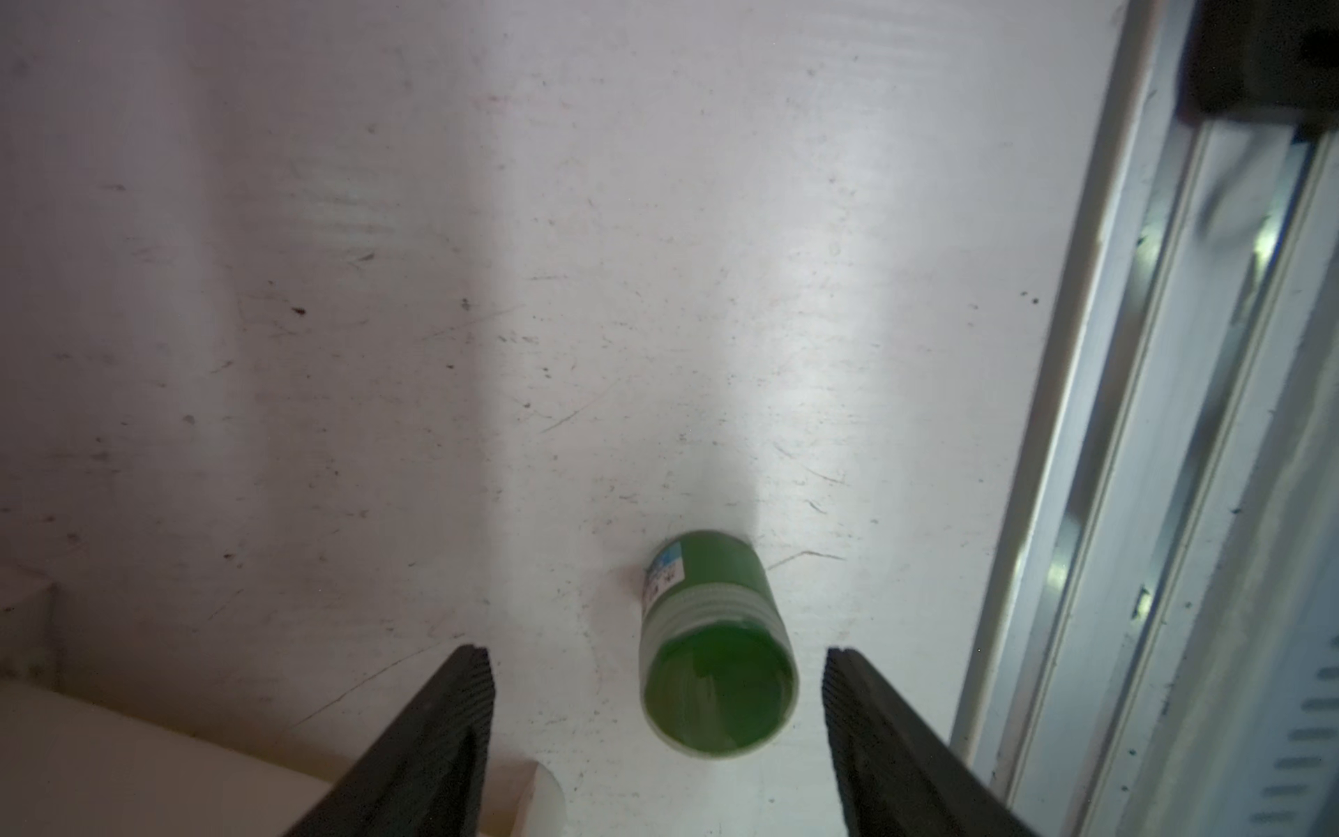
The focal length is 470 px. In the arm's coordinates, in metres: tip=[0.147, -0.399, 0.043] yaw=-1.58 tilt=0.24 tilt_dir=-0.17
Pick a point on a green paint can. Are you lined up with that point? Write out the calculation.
Green paint can: pixel (713, 646)
Going straight down, the gripper lands at: (670, 675)
Error right in the image ≈ 0.008 m
Error up in the image ≈ 0.008 m
Image right, in the arm's axes = (cos(yaw), sin(yaw)) = (cos(-1.58), sin(-1.58)) = (-0.009, -1.000)
Image up, in the arm's axes = (-sin(yaw), cos(yaw)) = (1.000, -0.009)
Move = error right · image right + error up · image up = 0.008 · (-0.009, -1.000) + 0.008 · (1.000, -0.009) = (0.008, -0.008) m
Target = tip + move = (0.147, -0.399) + (0.008, -0.008) = (0.155, -0.407) m
Length of the move = √(0.008² + (-0.008)²) = 0.011 m
Lined up (within 0.02 m)? 0.011 < 0.02, so yes
